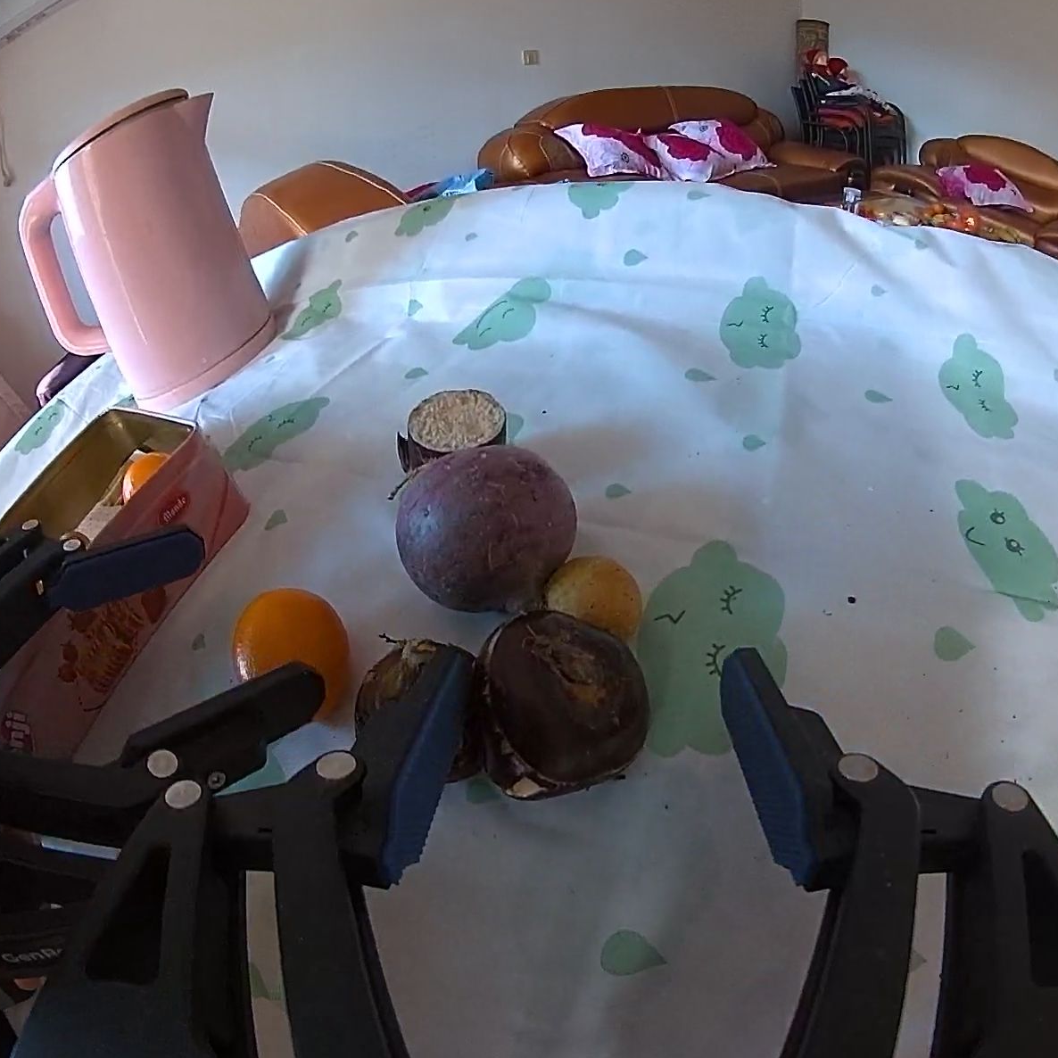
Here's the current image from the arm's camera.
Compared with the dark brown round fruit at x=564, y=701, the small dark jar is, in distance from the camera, farther.
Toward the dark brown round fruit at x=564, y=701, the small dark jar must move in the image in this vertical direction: down.
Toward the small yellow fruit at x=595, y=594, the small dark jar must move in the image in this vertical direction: down.
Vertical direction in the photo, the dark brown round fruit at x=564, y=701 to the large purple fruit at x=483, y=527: up.
